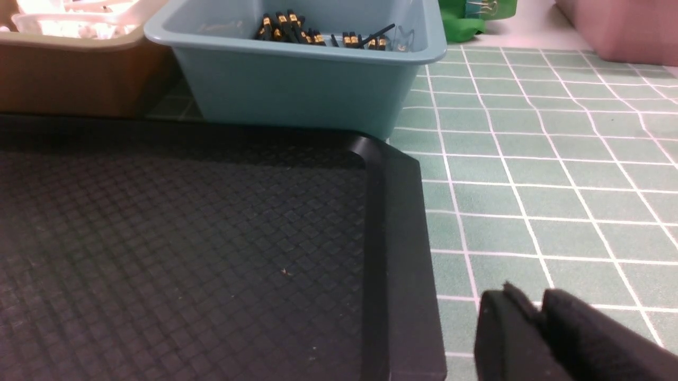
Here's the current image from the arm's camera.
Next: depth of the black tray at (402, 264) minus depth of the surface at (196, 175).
-109 mm
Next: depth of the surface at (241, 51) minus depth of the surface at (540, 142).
-87 mm
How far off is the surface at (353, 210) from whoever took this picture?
343 mm
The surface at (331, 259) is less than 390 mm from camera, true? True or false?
true
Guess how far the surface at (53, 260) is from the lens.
298 mm
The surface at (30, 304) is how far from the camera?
271 mm
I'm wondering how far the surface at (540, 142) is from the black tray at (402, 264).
239 mm
